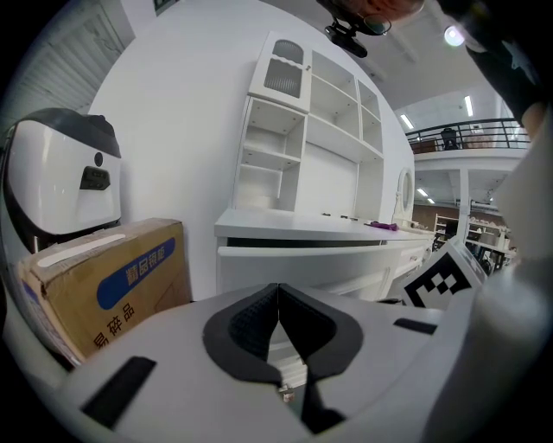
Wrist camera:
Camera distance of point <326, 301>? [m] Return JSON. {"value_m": 0.076}
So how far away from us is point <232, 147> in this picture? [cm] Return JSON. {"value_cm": 62.2}
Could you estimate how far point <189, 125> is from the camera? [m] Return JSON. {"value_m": 0.529}
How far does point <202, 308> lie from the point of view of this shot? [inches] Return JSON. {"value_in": 2.6}
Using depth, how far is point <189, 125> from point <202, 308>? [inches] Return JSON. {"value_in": 33.2}
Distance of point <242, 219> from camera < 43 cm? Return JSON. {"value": true}
